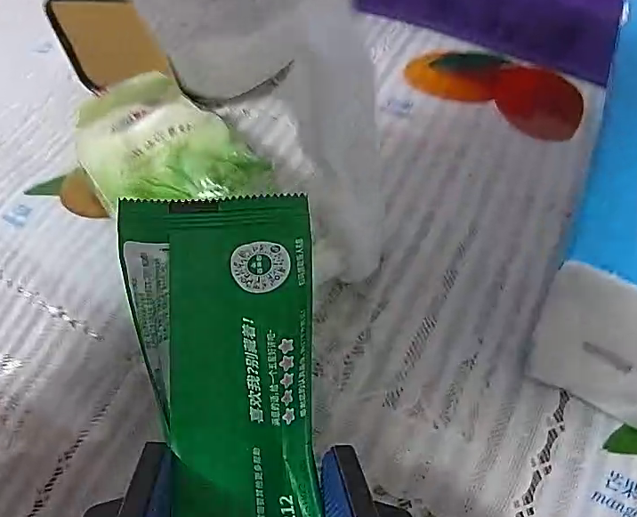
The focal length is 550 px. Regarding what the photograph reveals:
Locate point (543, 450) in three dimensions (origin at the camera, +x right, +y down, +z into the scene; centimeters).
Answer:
(6.4, 5.1, 13.6)

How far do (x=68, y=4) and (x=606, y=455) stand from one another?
0.276m

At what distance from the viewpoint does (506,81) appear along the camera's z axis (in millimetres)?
237

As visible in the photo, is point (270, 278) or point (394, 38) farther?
point (394, 38)

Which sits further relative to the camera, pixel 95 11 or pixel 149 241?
pixel 95 11

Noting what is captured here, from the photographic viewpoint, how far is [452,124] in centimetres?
22.1

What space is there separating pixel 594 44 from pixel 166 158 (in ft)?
0.642

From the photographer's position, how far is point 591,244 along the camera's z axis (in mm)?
113

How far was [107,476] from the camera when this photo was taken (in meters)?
0.143

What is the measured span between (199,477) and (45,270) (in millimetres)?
123

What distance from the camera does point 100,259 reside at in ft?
0.636

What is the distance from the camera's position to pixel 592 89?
230mm

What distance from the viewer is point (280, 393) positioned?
0.409ft

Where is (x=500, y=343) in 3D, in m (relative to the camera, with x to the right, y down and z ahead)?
(0.056, 0.025, 0.159)

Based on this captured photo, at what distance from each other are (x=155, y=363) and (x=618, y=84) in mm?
158

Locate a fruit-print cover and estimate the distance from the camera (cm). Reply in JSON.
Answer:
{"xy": [504, 427], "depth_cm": 14.2}

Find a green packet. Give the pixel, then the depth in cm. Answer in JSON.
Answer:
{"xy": [237, 391], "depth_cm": 12.5}

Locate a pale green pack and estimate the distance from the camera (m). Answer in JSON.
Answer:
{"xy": [163, 148], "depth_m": 0.193}

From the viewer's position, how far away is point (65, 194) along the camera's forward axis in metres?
0.219

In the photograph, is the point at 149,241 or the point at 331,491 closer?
the point at 331,491
